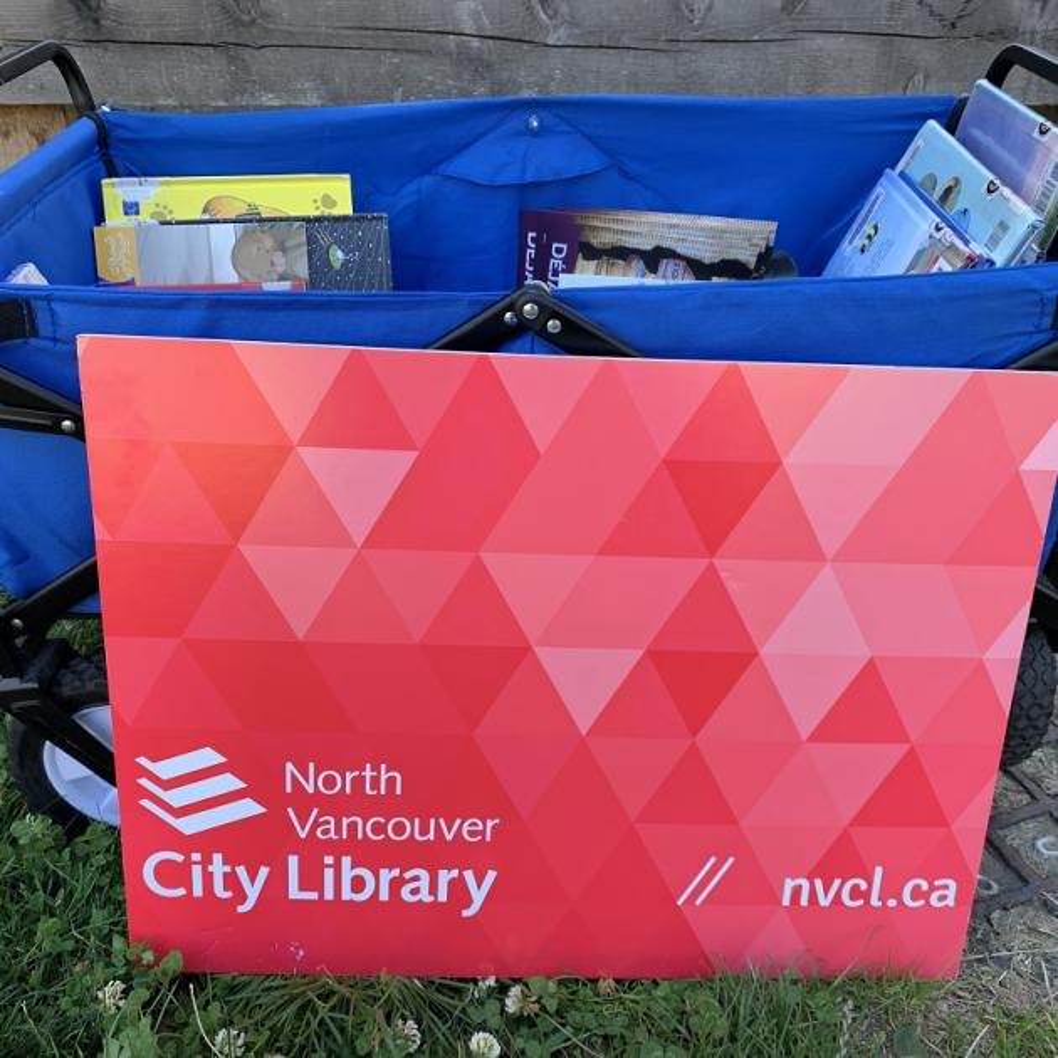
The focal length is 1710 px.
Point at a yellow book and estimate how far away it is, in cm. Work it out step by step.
Location: (225, 197)
Endpoints: (103, 200), (351, 193)
Span in the image = √((351 − 103)² + (200 − 193)²) = 248 px
Real span ≈ 21.5 cm
Distance = focal length × real span / span in the image = 1710 × 21.5 / 248 = 148.2 cm
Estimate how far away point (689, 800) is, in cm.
126.7
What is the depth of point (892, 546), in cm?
120.6
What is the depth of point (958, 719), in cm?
125.4
